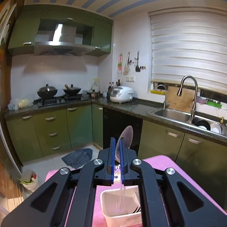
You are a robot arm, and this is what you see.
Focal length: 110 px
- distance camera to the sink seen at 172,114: 100cm
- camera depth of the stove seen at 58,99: 147cm
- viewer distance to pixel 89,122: 164cm
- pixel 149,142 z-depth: 93cm
